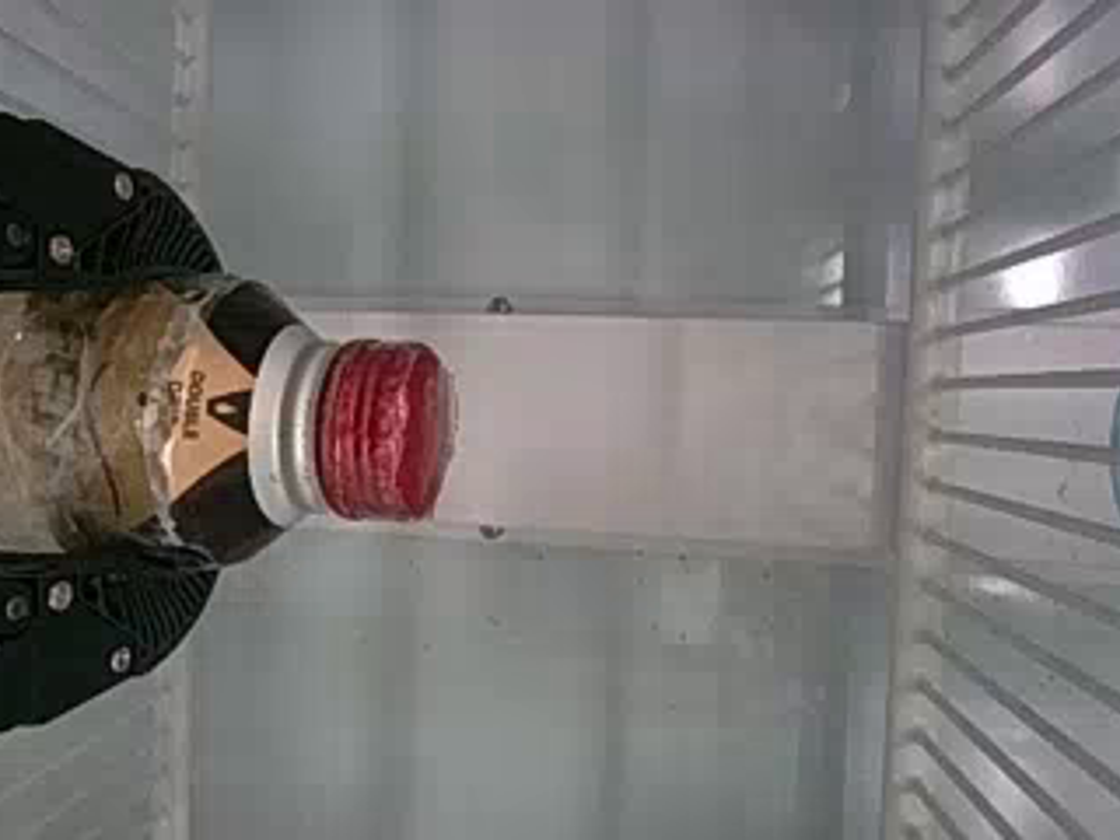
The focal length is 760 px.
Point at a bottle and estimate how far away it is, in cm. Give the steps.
Pixel: (57, 421)
Edges: (141, 288), (141, 537)
Size in pixels = 537 - 288 = 249 px
Physical size: about 5.0 cm
Distance = focal length * physical size / size in pixels = 760 * 5.0 / 249 = 15.3 cm
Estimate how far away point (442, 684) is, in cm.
32.1
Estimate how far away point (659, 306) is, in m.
0.30
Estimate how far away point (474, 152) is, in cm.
31.0
